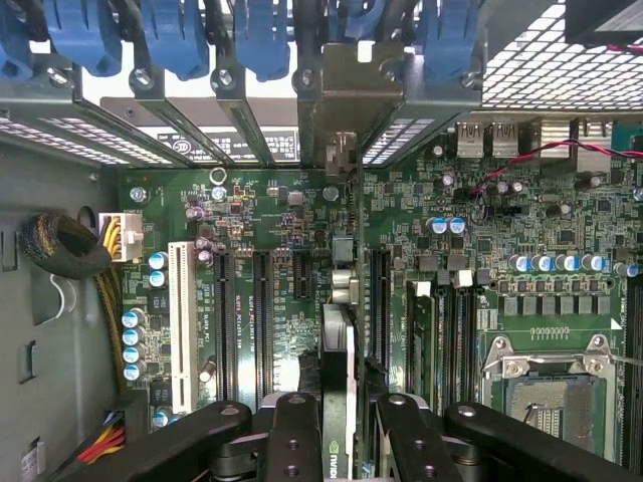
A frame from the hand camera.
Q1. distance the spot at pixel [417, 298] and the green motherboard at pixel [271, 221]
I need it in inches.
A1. 3.3 inches.

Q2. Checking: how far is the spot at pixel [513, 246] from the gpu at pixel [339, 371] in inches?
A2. 5.4 inches.

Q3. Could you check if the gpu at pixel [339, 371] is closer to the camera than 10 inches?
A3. Yes.

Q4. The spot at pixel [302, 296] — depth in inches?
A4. 8.2 inches.

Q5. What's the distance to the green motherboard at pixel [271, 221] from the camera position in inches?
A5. 8.2 inches.

